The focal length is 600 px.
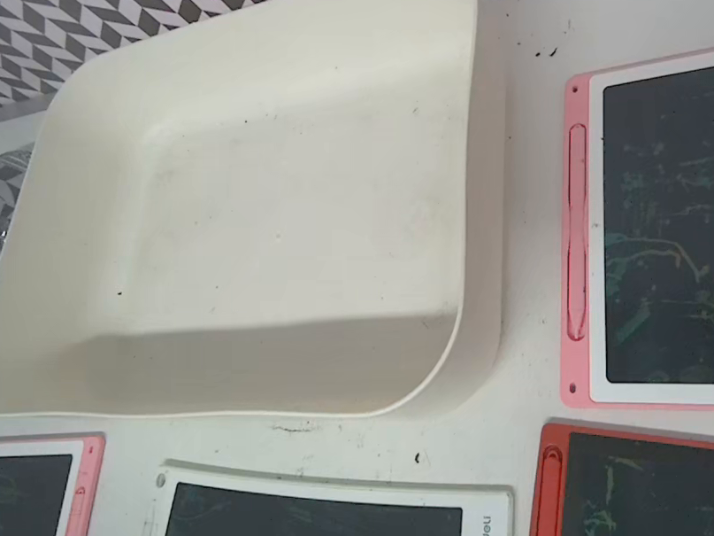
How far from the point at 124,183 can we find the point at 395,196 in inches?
9.88

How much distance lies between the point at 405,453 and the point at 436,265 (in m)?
0.103

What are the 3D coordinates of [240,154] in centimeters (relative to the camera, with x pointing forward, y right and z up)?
(47.1, -8.6, 8.3)

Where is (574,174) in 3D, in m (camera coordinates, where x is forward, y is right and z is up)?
(0.336, 0.131, 0.052)

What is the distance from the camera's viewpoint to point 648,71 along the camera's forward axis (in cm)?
33.4

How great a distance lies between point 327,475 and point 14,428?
288 mm

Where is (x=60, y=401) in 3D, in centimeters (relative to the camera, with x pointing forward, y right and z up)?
(43.2, -19.5, -8.3)

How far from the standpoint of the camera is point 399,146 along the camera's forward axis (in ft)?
1.316

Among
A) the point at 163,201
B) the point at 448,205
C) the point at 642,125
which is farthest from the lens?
the point at 163,201

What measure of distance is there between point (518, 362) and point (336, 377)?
112 mm

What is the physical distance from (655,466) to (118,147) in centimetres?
45.3

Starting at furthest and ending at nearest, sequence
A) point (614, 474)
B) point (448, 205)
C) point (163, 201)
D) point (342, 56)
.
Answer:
point (163, 201) → point (342, 56) → point (448, 205) → point (614, 474)

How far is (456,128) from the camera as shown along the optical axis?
0.383 metres

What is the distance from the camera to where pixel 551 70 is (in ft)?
1.200

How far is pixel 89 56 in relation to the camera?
24.26 inches

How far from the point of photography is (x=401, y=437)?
0.340 metres

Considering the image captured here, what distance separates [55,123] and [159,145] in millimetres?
76

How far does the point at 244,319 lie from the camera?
419 millimetres

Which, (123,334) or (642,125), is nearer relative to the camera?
(642,125)

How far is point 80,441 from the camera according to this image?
45.9cm

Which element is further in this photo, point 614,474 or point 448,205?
point 448,205

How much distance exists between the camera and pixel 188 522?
392 mm
